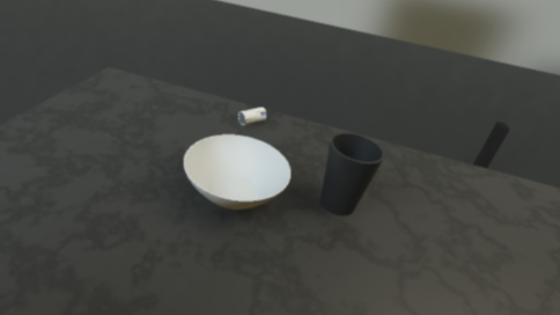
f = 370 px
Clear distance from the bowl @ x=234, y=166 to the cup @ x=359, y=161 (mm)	51 millimeters
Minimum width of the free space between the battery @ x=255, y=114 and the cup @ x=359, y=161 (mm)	209 millimeters
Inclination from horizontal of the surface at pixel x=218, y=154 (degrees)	52 degrees
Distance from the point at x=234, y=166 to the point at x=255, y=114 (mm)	166 millimeters
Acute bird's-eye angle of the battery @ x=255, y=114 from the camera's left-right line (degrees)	39 degrees
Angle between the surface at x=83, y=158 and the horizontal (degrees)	0 degrees
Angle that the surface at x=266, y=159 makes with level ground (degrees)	56 degrees
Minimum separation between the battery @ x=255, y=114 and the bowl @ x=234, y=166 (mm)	123 millimeters
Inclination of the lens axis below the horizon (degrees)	34 degrees
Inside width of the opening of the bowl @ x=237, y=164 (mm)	147 millimeters
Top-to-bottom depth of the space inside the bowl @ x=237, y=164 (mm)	49 millimeters
